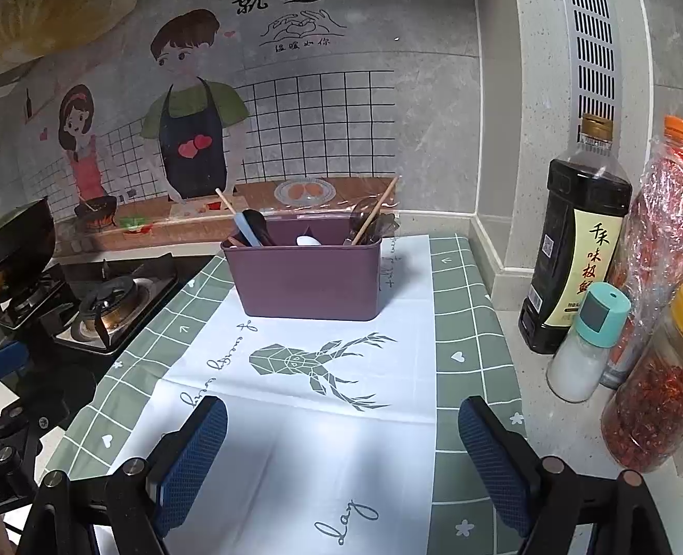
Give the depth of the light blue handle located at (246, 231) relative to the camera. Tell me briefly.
It's 40 centimeters away.

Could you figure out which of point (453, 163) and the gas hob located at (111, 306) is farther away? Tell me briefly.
It would be point (453, 163).

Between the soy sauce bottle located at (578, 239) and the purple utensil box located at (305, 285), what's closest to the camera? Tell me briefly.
Going with the soy sauce bottle.

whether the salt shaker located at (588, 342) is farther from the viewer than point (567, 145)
no

